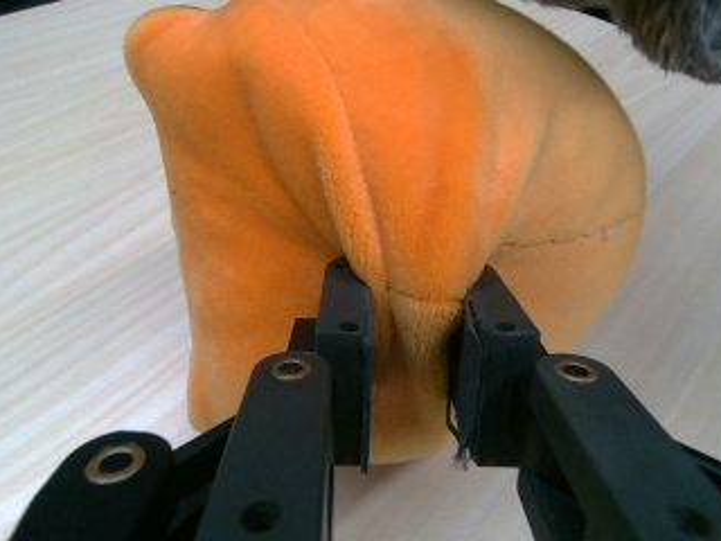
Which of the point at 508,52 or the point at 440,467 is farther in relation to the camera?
the point at 440,467

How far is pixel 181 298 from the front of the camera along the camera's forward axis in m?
0.195

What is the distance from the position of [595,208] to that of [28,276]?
20.9 centimetres

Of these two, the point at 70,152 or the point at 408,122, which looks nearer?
the point at 408,122

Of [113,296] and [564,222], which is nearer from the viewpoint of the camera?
[564,222]

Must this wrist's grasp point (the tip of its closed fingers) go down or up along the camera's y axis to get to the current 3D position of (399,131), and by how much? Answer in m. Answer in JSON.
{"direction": "up", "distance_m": 0.034}

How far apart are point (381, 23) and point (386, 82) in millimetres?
10

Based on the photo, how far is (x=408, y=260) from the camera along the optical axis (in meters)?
0.088

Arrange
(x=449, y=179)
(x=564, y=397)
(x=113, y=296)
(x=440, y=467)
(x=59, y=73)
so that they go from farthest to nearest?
(x=59, y=73) > (x=113, y=296) > (x=440, y=467) > (x=449, y=179) > (x=564, y=397)

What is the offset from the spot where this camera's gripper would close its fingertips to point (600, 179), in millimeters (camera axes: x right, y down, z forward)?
(46, -29, 2)

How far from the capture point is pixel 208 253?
0.112 meters

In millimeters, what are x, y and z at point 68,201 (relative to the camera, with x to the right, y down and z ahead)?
(-136, -32, 228)

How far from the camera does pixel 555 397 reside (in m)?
0.065

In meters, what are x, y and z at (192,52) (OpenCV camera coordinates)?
(-0.031, -0.041, 0.091)

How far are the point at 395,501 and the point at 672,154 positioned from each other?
249 mm

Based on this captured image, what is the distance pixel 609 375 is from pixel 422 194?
1.63 inches

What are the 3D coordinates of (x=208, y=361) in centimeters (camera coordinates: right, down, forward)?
(-4.0, 2.4, 12.8)

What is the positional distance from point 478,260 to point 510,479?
0.097 metres

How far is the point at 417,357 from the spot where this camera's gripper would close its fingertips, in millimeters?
22

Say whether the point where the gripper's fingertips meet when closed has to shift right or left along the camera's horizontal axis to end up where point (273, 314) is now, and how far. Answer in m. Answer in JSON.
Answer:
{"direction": "left", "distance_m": 0.031}

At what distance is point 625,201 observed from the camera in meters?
0.127

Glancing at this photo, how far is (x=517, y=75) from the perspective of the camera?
9.2cm

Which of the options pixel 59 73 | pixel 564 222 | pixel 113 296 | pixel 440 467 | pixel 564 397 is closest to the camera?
pixel 564 397

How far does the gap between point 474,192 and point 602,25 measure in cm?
38.9

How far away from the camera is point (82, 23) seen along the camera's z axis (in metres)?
0.350

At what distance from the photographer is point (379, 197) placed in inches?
3.44

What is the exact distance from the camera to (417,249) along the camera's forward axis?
0.088m
